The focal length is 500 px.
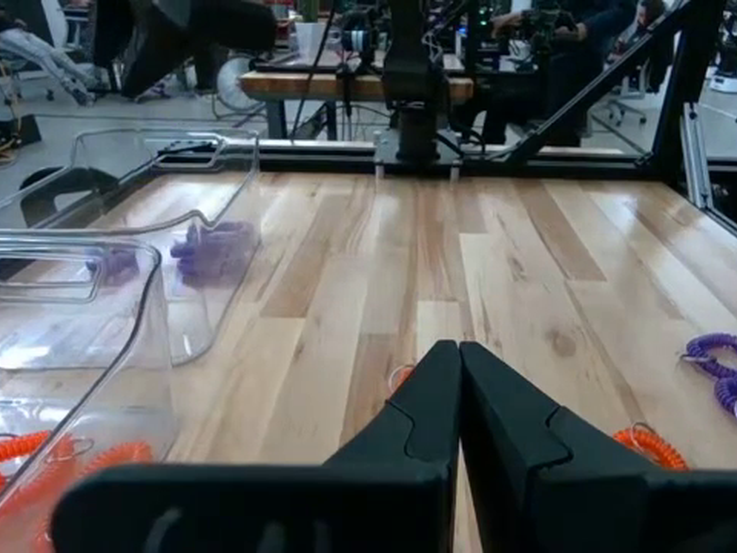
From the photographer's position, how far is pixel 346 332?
0.373 m

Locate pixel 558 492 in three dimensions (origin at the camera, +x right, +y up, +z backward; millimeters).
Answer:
(21, -24, -52)

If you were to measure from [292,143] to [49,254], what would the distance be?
20.16 inches

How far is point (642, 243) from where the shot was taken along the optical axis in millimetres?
499

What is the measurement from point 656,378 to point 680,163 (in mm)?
464

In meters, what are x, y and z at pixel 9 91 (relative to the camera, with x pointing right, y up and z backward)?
(-2.449, 1.271, -3.676)

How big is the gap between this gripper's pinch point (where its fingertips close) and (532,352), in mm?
257

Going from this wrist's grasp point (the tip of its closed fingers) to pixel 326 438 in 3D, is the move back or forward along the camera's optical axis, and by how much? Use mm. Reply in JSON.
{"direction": "forward", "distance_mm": 174}

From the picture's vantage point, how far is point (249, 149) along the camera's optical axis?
675 millimetres

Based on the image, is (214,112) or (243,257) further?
(214,112)

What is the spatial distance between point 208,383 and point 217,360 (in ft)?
0.079

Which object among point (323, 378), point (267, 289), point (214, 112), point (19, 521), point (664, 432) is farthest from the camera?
point (214, 112)

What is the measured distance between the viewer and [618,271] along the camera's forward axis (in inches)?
17.67

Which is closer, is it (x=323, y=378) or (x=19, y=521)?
(x=19, y=521)

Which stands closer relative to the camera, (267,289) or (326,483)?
(326,483)

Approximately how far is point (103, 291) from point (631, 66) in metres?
0.655

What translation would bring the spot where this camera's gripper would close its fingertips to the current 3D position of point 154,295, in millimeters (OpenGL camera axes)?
(-132, 10, -163)

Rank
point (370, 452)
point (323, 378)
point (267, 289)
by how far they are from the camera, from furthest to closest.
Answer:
point (267, 289) → point (323, 378) → point (370, 452)

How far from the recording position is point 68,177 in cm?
60.6

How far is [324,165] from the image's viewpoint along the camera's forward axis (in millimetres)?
717

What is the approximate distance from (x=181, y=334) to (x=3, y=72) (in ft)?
13.789

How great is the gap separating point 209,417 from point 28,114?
446.0 centimetres

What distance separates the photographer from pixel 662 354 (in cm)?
33.6

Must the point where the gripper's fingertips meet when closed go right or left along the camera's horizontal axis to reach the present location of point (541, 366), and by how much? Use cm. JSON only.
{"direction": "right", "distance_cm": 9.7}

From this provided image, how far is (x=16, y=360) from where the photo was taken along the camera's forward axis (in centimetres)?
35.5

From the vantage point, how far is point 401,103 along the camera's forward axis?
2.227 ft

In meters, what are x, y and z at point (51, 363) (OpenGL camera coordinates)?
(-0.211, -0.058, -0.354)
